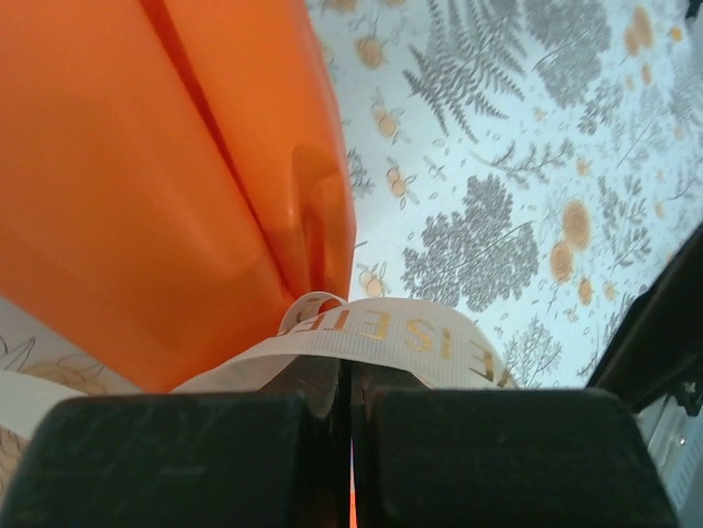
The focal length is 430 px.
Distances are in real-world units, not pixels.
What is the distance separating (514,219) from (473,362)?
23.5 cm

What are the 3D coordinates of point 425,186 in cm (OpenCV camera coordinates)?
(4.8, -4.8, 26.3)

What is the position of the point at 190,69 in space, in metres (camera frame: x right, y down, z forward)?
(-0.045, -0.055, 0.121)

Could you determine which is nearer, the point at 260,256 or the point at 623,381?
the point at 623,381

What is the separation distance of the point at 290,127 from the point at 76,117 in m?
0.06

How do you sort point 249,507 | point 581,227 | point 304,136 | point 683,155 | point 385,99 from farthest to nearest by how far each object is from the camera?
point 683,155
point 581,227
point 385,99
point 304,136
point 249,507

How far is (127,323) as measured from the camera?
11.8 cm

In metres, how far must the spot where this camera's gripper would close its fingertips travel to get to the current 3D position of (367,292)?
0.08

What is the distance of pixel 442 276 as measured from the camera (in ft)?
0.86

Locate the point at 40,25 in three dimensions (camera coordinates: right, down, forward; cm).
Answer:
(-6.4, -5.0, 8.9)

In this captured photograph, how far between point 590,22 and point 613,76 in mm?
55

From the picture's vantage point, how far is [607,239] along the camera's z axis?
374 millimetres

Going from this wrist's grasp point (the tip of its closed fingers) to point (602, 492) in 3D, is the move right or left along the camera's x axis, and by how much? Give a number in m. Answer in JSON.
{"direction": "right", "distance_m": 0.016}

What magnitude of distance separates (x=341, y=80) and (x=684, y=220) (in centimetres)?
44.1

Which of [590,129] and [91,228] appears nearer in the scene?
[91,228]

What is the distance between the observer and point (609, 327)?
1.185 feet

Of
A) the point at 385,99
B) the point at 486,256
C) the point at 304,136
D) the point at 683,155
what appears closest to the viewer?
the point at 304,136

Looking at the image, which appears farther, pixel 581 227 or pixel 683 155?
pixel 683 155

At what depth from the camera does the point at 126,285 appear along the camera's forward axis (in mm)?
113

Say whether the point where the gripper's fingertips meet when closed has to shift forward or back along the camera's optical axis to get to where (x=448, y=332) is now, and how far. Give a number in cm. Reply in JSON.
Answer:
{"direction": "back", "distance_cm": 4.6}

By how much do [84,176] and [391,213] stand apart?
0.17 metres

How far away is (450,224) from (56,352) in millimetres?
215

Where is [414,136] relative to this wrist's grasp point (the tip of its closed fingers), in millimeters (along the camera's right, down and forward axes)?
(40, -97, 113)

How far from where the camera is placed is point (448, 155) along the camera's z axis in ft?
0.91

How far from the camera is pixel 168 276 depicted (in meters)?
0.12

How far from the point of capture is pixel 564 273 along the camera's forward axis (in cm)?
33.3

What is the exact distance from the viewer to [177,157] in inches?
4.39
